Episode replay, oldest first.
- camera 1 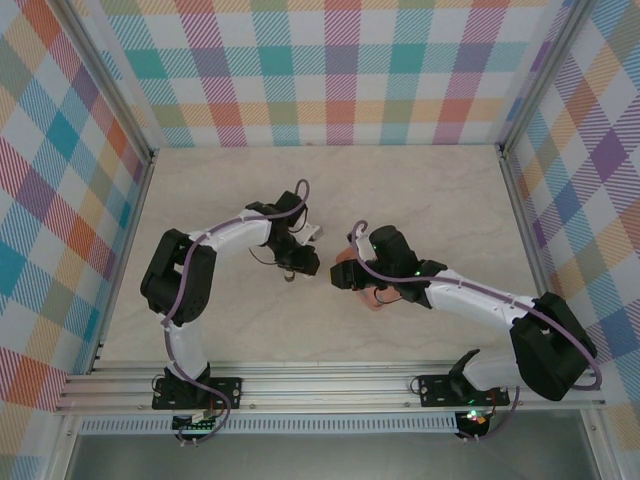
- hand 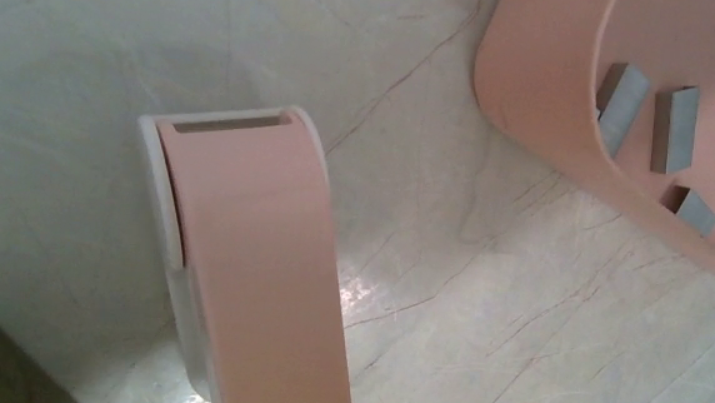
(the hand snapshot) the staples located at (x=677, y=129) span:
2.5 centimeters
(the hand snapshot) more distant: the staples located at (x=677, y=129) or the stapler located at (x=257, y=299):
The staples
